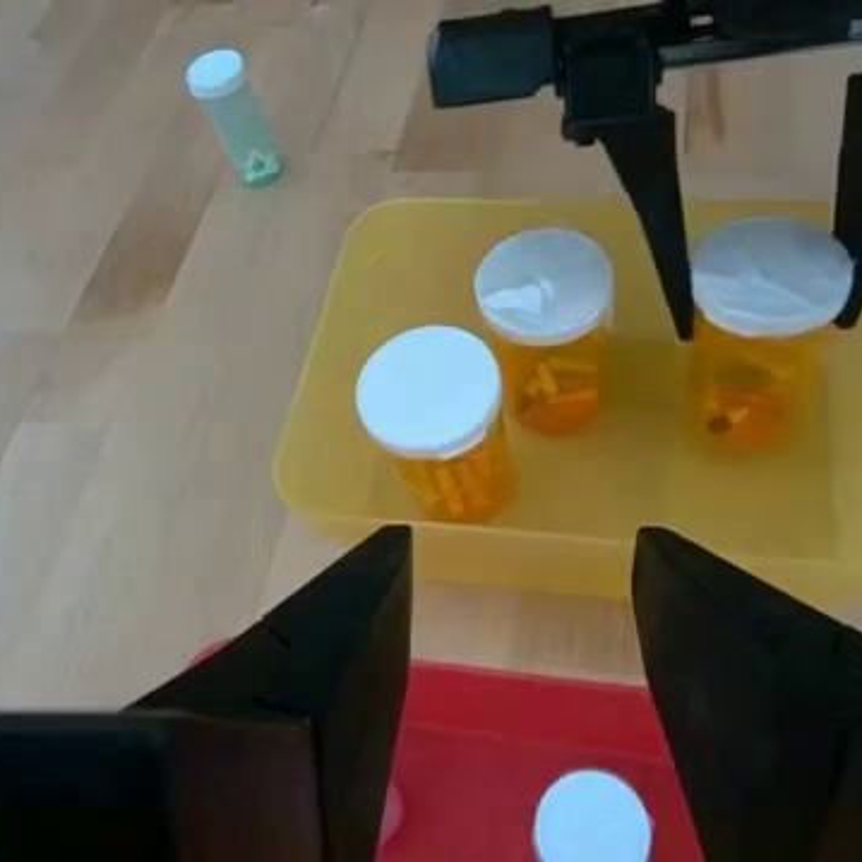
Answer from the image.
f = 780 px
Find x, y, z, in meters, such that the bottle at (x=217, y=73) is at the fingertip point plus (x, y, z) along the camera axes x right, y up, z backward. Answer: (-0.116, 0.186, -0.242)
